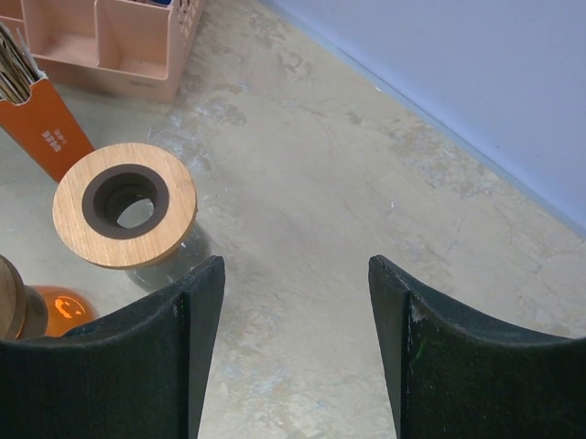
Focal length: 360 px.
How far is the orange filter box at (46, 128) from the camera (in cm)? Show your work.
Physical size ≈ 5.5 cm
Edges: (21, 146), (70, 113)
Size in pixels = sqrt((70 - 21)^2 + (146 - 113)^2) = 59 px
Distance = focal length * physical size / size in pixels = 360 * 5.5 / 59 = 33.6 cm
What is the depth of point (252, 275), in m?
0.401
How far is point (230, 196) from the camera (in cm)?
43.2
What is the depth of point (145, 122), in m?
0.454
